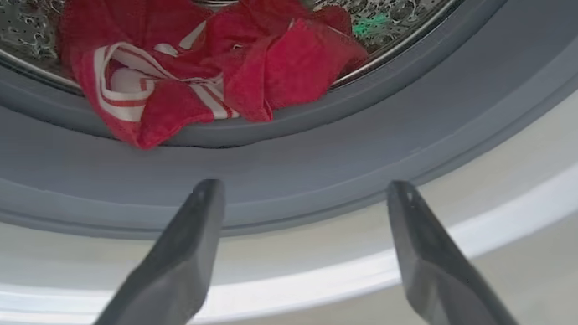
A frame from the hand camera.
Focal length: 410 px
The surface at (357, 194) is at a depth of 187 mm.
Between the surface at (327, 198) and the surface at (493, 74), the greater distance from the camera belongs to the surface at (327, 198).
The surface at (305, 169) is at a depth of 185 mm.
The distance from the camera to the surface at (137, 214) is 181 mm.
